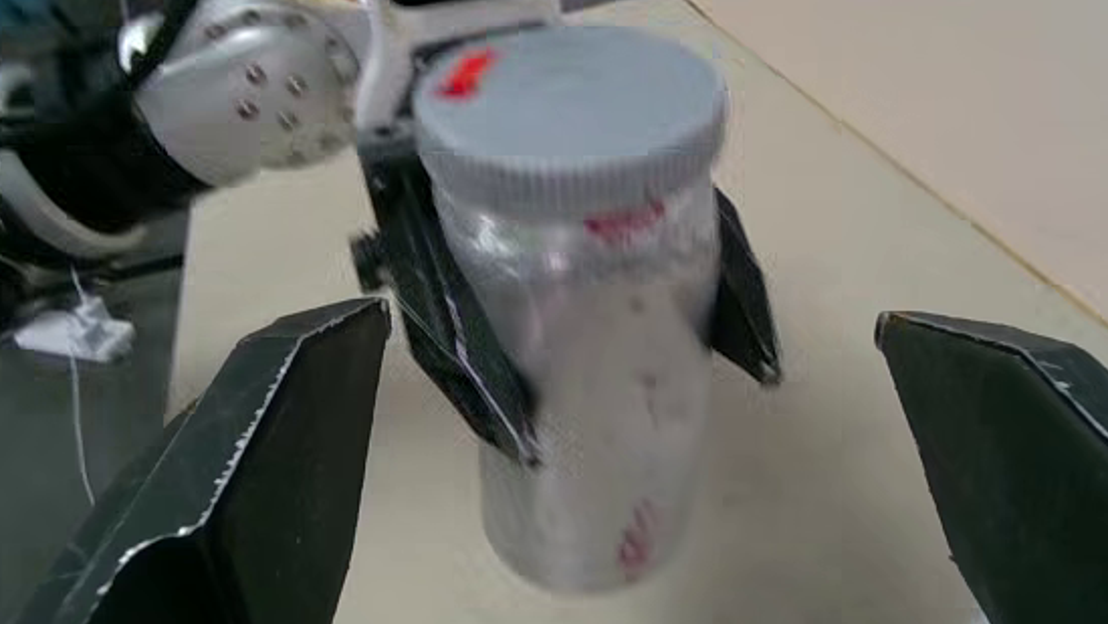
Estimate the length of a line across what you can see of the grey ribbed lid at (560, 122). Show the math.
True size ≈ 4.8 cm
Endpoints: (416, 122), (723, 122)
Size in pixels = 723 - 416 = 307 px
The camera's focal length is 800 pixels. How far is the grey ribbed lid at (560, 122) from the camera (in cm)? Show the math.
Distance from the camera = focal length · true size / size in pixels = 800 · 4.8 / 307 = 12.5 cm
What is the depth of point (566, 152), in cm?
11.3
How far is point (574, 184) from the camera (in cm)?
11.1
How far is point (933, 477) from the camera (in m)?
0.090
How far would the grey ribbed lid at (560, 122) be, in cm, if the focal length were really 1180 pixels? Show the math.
Distance from the camera = focal length · true size / size in pixels = 1180 · 4.8 / 307 = 18.4 cm
